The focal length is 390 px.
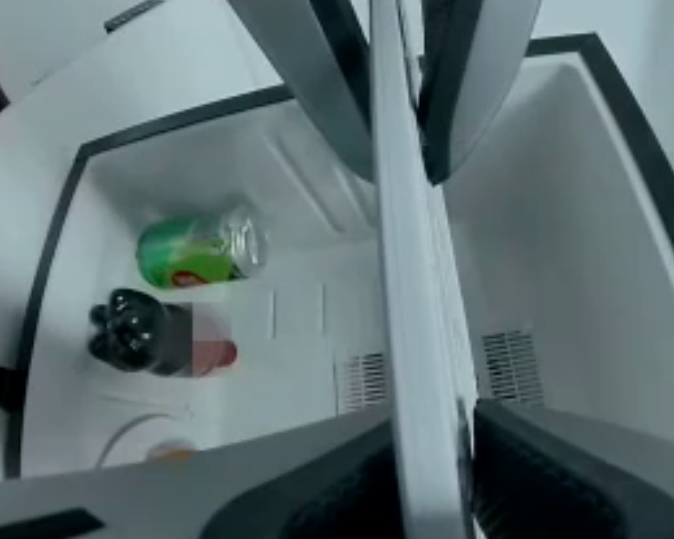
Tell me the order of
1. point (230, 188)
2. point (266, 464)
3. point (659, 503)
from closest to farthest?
point (659, 503), point (266, 464), point (230, 188)

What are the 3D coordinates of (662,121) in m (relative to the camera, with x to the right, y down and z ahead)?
(0.811, -0.370, 0.726)

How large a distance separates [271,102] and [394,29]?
0.614 ft

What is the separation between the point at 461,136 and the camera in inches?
3.69

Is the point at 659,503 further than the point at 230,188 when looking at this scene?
No

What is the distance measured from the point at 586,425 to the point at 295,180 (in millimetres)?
275

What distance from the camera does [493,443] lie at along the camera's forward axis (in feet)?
0.29

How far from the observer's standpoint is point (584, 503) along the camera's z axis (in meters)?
0.06

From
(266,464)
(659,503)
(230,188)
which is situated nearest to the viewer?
(659,503)

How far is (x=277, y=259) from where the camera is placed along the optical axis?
379mm

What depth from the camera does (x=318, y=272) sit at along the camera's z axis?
0.37m

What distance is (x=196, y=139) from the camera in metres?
0.29

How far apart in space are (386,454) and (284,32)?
0.10 meters

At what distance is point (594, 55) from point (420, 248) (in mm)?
220

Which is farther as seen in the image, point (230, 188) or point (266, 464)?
point (230, 188)

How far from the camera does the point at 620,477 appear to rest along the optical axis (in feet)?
0.19

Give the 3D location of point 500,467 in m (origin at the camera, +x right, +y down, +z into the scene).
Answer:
(0.036, 0.049, 0.085)

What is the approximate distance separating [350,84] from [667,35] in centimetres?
98.3

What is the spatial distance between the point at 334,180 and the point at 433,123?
0.715ft

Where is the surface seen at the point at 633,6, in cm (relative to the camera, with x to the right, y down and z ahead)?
(59.6, -55.7, 55.5)

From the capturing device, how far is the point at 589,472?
0.06 m

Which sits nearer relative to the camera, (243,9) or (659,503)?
(659,503)

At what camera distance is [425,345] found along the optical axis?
7.8 centimetres
